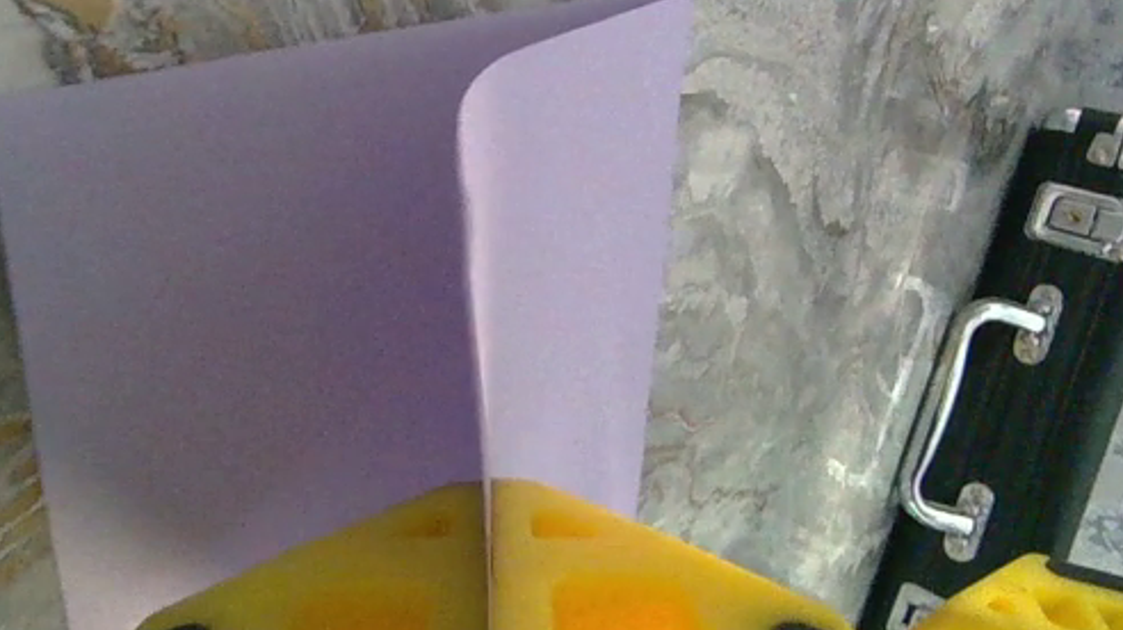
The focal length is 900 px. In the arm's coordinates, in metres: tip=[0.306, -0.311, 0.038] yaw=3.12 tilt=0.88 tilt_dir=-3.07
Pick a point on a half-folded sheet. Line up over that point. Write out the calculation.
Half-folded sheet: pixel (259, 309)
Going straight down, the gripper lands at: (369, 464)
Error right in the image ≈ -0.012 m
Error up in the image ≈ 0.025 m
Image right, in the arm's axes = (cos(yaw), sin(yaw)) = (cos(3.12), sin(3.12)) = (-1.000, 0.022)
Image up, in the arm's axes = (-sin(yaw), cos(yaw)) = (-0.022, -1.000)
Move = error right × image right + error up × image up = -0.012 × (-1.000, 0.022) + 0.025 × (-0.022, -1.000) = (0.011, -0.025) m
Target = tip + move = (0.306, -0.311) + (0.011, -0.025) = (0.317, -0.336) m
Length of the move = √(0.011² + (-0.025)²) = 0.027 m
Lined up already (within 0.02 m)? 0.027 ≥ 0.02, so no
